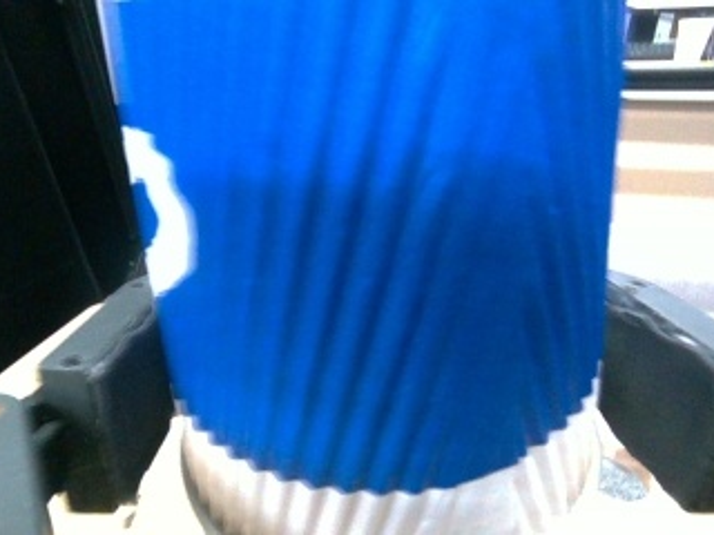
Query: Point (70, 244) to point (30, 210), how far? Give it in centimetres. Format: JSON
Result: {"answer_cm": 14.0}
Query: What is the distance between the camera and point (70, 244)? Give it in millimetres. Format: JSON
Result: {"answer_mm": 1239}
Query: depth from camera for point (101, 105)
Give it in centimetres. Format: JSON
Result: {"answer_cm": 120.3}
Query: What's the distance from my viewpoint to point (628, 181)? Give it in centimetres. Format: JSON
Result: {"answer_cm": 132.6}
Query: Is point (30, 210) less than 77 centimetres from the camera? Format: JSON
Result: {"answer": false}
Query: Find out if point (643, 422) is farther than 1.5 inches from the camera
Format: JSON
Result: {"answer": true}
